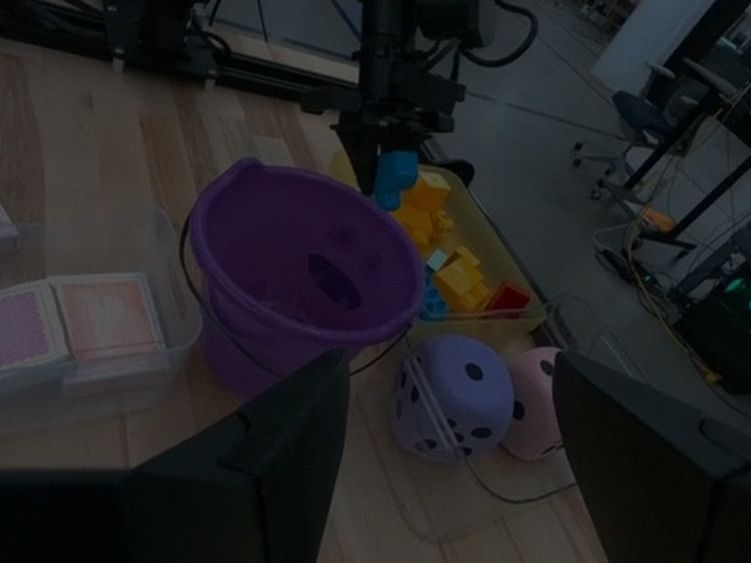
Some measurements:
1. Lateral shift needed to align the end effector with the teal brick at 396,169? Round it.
2 cm to the left
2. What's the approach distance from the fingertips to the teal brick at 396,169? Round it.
45 cm
